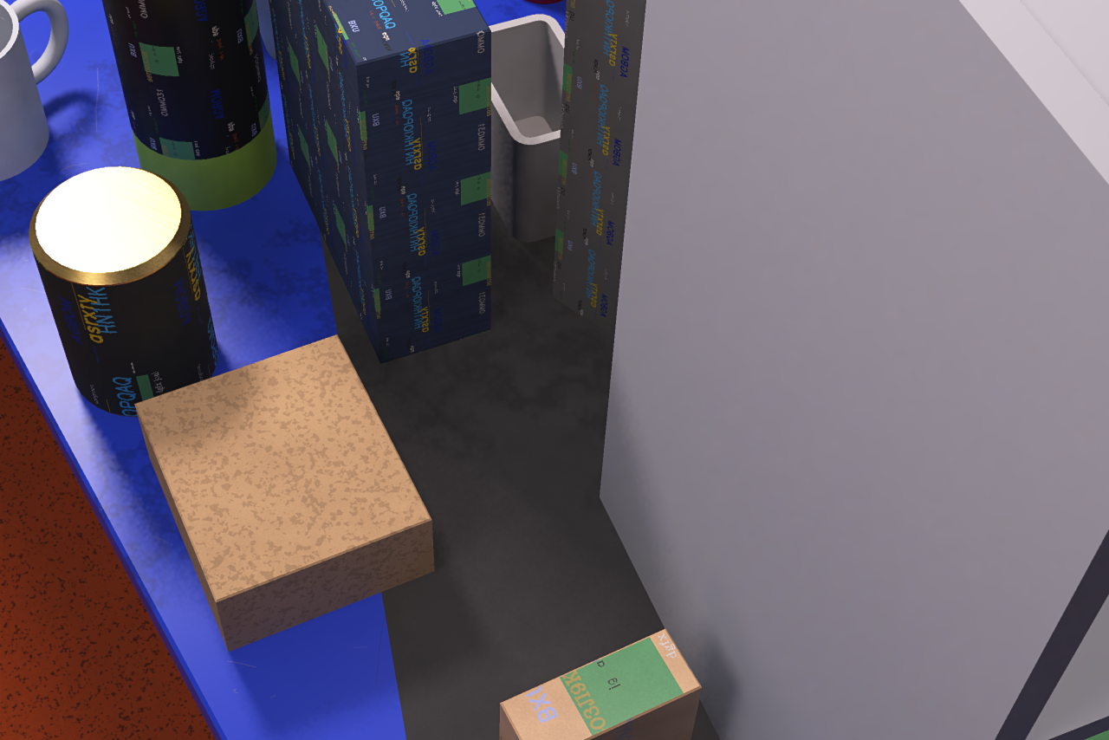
- From the camera's point of view, which is nearer: the box at (395,158) or the point at (259,99)?
= box at (395,158)
- Does the camera see the can at (125,286) from a shorter distance than the point at (307,225)? (Y/N)
= Y
- What's the straight distance from the point at (483,693) over to the can at (125,286)? Give it in centimeters. Round it. Number only.
= 25
- What's the 3D distance the box at (395,158) to the point at (193,210)? Give it in centimeters. Round it. Number only.
= 22
- Is the point at (483,693) less than 61 centimetres out from the lens? (Y/N)
= N
